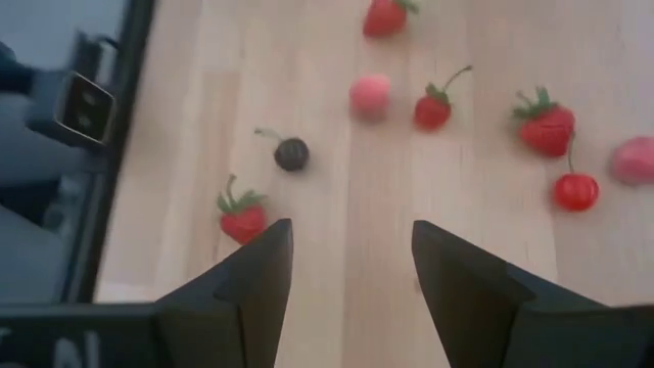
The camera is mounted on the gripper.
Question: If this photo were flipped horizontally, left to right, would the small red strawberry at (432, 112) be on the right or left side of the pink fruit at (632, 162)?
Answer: right

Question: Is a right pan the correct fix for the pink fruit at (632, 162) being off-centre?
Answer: yes

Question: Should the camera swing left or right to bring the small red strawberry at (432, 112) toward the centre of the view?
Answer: right

